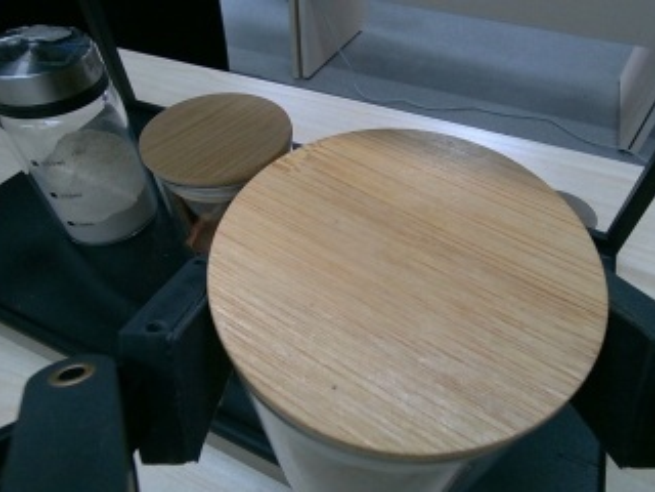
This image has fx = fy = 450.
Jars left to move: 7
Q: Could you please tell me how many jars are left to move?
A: There are 7 jars left to move.
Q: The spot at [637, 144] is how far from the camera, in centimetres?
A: 141.3 centimetres.
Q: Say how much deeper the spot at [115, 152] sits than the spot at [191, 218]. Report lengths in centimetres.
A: 3.7 centimetres.
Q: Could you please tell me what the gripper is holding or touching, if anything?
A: The gripper's fingers are around the large container with the round wooden lid, and appear to be holding it.
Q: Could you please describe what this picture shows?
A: A large container with a round wooden lid sits between dark gripper fingers, with a smaller wooden-lidded jar and a clear, metal-topped jar of pale powder behind it on a dark tray.
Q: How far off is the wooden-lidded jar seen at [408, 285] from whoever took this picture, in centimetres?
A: 6.3 centimetres.
